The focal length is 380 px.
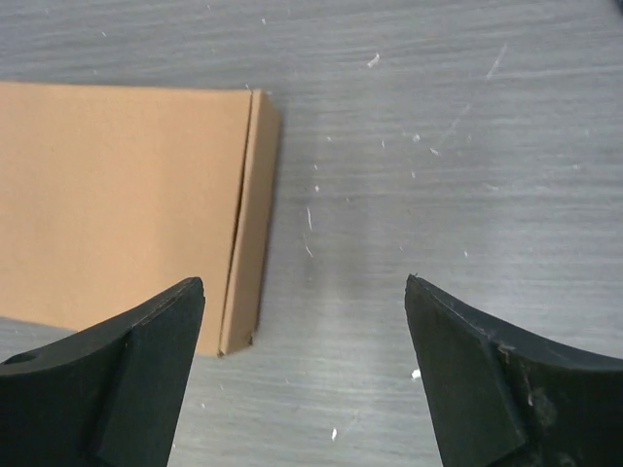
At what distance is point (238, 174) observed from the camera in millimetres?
257

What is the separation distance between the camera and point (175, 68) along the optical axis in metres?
0.34

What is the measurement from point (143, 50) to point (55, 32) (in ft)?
0.32

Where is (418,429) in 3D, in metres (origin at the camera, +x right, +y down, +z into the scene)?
(0.084, 0.145, 0.287)

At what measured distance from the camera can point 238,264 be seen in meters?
0.26

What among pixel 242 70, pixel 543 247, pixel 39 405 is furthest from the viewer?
pixel 242 70

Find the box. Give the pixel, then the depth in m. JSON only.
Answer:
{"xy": [117, 204], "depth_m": 0.271}

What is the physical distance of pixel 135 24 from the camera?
13.62 inches

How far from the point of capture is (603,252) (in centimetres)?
26.9

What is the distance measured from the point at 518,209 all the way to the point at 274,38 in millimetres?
239

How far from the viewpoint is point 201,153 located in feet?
0.86

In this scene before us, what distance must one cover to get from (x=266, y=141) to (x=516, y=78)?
194mm

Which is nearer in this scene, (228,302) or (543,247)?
(228,302)

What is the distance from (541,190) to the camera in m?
0.28

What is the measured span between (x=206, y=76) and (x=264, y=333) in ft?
0.74

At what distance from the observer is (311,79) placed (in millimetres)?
314

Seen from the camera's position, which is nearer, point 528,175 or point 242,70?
point 528,175

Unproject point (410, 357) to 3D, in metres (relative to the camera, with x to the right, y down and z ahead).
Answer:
(0.079, 0.091, 0.290)
